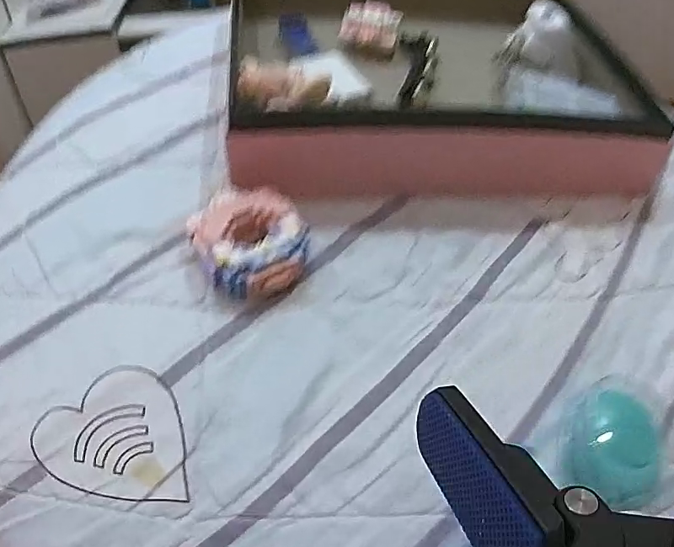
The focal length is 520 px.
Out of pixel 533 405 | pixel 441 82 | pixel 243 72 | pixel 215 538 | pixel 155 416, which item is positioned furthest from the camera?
pixel 441 82

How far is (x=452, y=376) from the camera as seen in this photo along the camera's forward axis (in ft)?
0.74

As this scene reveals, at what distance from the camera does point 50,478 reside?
0.18 meters

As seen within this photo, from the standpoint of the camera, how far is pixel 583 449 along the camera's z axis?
0.19 metres

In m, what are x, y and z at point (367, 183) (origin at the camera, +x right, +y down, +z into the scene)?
(0.018, -0.048, 0.281)

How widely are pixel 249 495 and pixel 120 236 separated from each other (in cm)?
15.0

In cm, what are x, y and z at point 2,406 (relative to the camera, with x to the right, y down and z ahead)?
(-14.4, 6.3, 19.1)

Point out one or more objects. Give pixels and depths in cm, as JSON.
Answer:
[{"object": "striped cloth", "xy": [296, 530], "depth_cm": 18.0}]

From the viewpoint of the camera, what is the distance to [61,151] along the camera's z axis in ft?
0.96

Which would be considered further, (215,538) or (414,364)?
(414,364)

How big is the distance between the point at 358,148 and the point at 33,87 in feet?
3.74

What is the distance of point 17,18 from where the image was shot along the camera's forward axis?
0.98m

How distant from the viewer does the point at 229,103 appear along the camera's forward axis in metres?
0.24

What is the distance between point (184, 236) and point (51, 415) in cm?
11.3

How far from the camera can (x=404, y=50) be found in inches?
15.08

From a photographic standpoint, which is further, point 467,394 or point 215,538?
point 467,394

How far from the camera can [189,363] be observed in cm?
21.7

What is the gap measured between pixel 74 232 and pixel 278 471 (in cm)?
16.7
